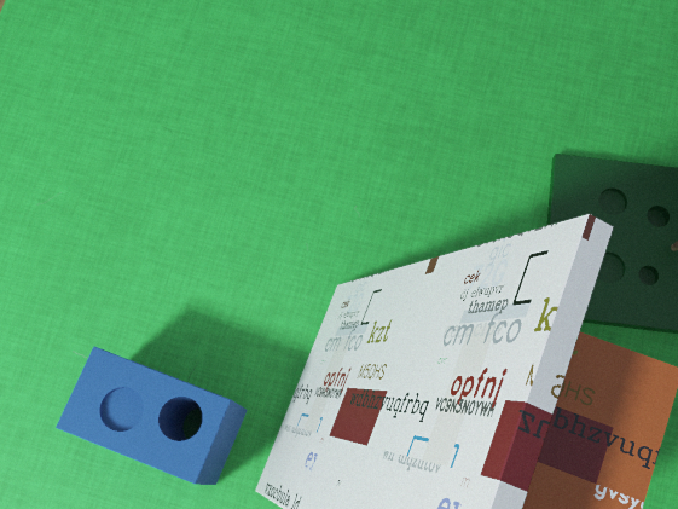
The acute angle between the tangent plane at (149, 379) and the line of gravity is 90 deg.
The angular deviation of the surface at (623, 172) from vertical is 90 deg.
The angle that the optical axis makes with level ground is 74 deg.
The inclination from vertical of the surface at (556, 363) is 68 deg.
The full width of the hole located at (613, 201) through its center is 0.02 meters.
